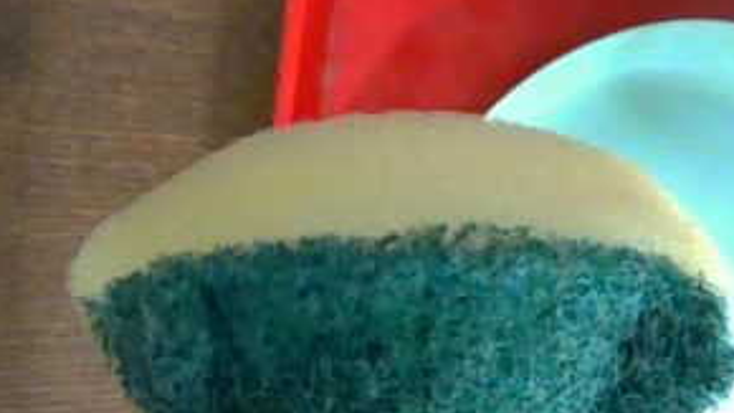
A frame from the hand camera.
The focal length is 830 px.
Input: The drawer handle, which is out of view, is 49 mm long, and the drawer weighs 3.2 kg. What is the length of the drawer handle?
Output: The drawer handle is 49 mm long.
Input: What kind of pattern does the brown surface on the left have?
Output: streaky wood grain
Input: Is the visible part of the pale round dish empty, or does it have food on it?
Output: The visible part of the dish looks empty.
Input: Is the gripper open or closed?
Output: No gripper fingers can be seen in the photo, so it isn't possible to tell.
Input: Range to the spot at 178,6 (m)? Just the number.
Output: 0.203
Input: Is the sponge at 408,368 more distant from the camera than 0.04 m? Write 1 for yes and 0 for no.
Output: 1
